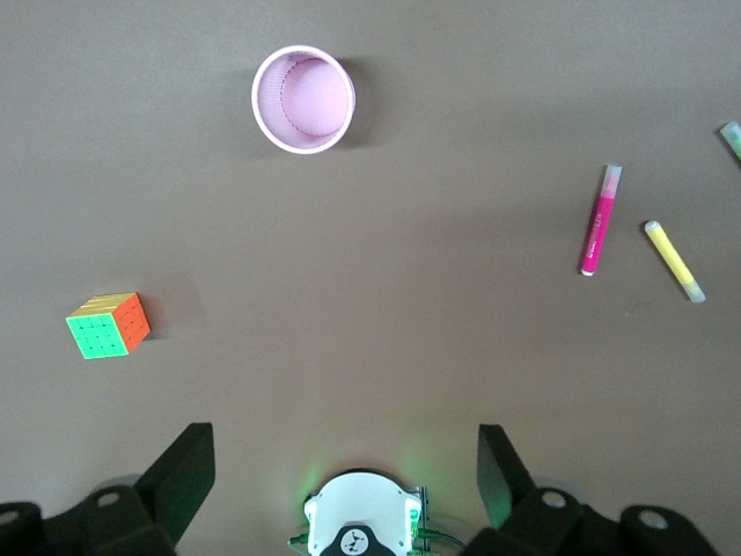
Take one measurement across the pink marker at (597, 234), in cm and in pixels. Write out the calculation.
Real span ≈ 12.8 cm
Endpoints: (587, 274), (615, 167)
Span in the image = √((615 - 587)² + (274 - 167)²) = 111 px
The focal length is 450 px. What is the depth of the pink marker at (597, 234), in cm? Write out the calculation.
Distance = focal length · real span / span in the image = 450 · 12.8 / 111 = 51.9 cm
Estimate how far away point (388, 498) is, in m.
0.683
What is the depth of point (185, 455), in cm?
12.8
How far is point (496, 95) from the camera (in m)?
0.476
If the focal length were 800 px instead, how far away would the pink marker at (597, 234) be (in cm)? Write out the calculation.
Distance = focal length · real span / span in the image = 800 · 12.8 / 111 = 92.3 cm
